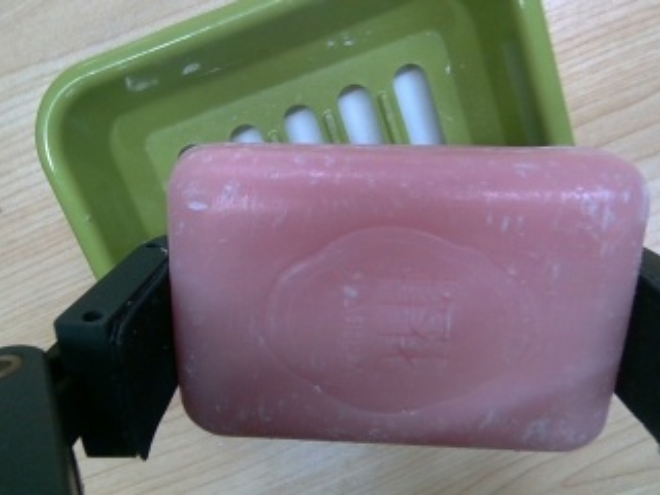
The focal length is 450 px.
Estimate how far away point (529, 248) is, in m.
0.067
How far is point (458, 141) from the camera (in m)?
0.132
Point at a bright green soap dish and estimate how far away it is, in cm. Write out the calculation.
Position in the image: (114, 106)
Endpoints: (46, 174), (548, 31)
Span in the image = √((548 - 46)² + (174 - 31)²) = 522 px
True span ≈ 12.4 cm
Depth = focal length · true span / span in the image = 450 · 12.4 / 522 = 10.7 cm
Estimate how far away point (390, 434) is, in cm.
7.7
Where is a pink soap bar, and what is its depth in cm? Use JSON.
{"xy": [409, 300], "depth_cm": 7.0}
